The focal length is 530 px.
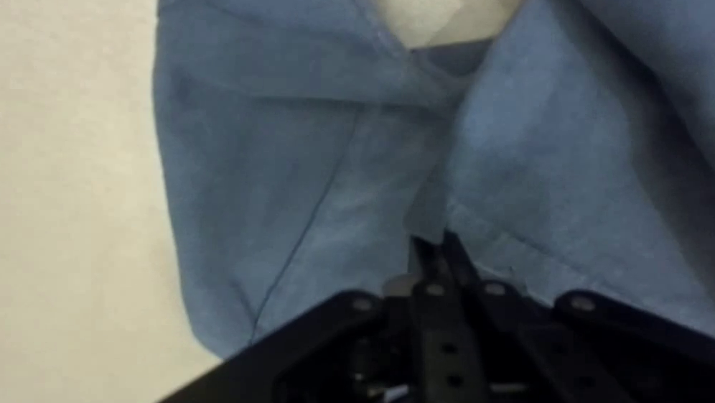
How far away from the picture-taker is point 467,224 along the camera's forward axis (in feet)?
0.665

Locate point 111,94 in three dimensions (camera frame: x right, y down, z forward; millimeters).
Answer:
(-101, -44, 213)

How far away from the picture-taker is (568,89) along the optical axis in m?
0.180

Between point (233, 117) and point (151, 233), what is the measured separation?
0.080 meters

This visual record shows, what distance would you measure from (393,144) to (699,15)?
4.04 inches

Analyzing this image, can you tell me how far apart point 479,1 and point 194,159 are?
0.122 m

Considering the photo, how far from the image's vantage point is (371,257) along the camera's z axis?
8.99 inches

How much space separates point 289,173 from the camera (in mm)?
216

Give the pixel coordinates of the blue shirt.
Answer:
(261, 177)

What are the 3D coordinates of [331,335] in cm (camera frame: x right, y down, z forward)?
(-0.5, 2.8, 10.8)

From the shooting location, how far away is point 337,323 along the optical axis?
0.112m

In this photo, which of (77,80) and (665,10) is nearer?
(665,10)

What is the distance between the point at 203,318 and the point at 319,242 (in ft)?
0.234

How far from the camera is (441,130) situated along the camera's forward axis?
0.201m

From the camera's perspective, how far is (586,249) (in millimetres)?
210

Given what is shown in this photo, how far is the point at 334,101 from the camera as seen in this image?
0.198 meters

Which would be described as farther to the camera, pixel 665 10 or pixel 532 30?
pixel 532 30

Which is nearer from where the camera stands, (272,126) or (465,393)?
(465,393)
